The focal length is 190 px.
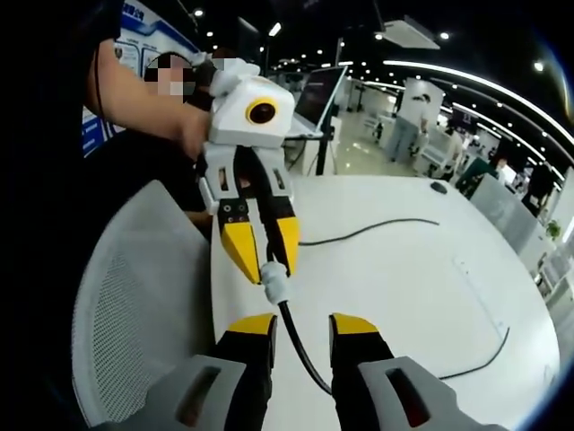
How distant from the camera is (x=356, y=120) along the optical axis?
4315 mm

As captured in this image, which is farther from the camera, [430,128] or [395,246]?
[430,128]

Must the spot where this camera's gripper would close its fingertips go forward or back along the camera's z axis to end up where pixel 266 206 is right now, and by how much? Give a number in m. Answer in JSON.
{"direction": "forward", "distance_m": 0.050}

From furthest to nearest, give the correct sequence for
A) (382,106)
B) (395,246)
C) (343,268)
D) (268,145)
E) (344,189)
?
(382,106) → (344,189) → (395,246) → (343,268) → (268,145)

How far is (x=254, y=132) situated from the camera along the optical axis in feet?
0.528

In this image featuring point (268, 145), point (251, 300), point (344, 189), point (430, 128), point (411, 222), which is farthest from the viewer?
point (430, 128)

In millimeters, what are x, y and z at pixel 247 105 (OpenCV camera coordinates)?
(-41, -99, 134)

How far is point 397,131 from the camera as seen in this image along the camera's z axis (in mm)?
2966

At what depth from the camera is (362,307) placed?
0.946 ft

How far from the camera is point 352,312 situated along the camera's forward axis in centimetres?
28.1

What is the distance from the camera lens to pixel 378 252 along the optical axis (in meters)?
0.390

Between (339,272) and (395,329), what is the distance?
153mm

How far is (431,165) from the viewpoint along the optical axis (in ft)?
7.622

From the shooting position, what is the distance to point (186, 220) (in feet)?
1.133

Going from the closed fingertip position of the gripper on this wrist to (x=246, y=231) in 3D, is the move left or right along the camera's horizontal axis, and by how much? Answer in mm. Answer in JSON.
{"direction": "left", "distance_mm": 44}

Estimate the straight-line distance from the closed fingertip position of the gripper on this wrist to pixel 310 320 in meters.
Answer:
0.169

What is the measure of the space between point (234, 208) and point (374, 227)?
0.395 m

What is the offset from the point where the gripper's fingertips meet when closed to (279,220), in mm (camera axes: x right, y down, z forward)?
(-18, -64, 43)

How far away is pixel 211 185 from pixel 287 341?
0.230 m

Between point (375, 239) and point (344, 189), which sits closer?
point (375, 239)

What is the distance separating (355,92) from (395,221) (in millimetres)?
5646

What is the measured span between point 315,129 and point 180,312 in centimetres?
57.4

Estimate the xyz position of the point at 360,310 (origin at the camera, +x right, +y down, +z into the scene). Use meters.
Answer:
(0.111, 0.147, 0.285)

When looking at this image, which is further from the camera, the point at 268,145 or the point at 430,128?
the point at 430,128

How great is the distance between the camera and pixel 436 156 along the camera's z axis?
206.7 centimetres

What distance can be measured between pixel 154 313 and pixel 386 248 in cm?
46.8

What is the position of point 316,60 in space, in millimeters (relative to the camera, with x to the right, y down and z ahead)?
(551, -4312, 3645)
